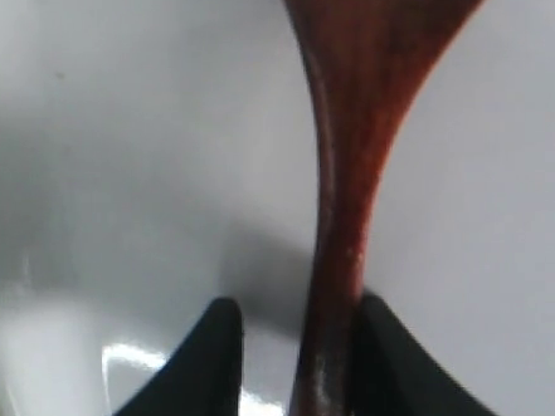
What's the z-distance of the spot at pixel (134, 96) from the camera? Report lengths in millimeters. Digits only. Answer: 106
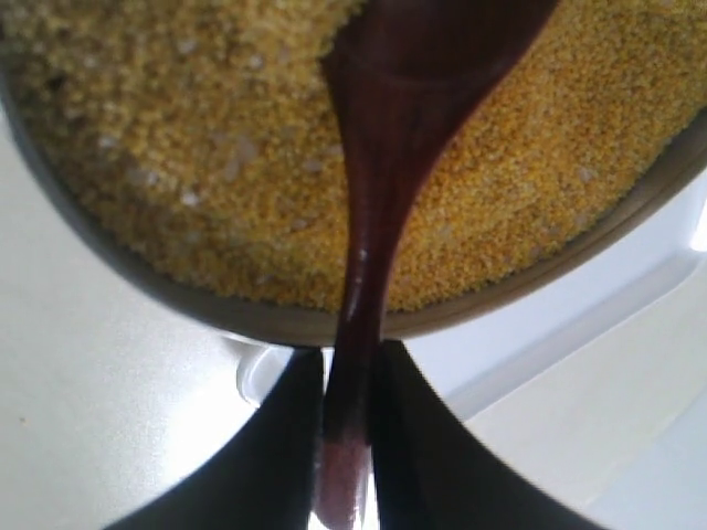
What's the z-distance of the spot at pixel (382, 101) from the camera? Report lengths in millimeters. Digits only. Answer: 94
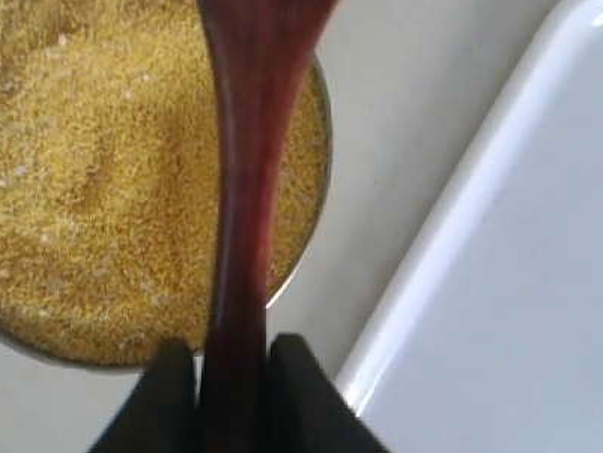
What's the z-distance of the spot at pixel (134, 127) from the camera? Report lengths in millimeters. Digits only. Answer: 262
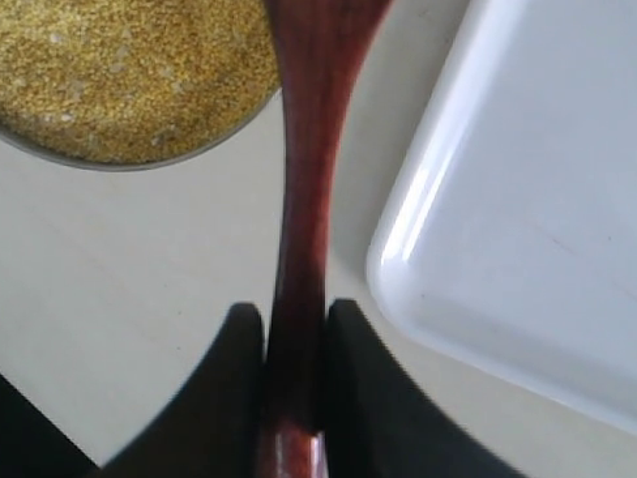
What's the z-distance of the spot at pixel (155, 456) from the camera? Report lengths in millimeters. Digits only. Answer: 72
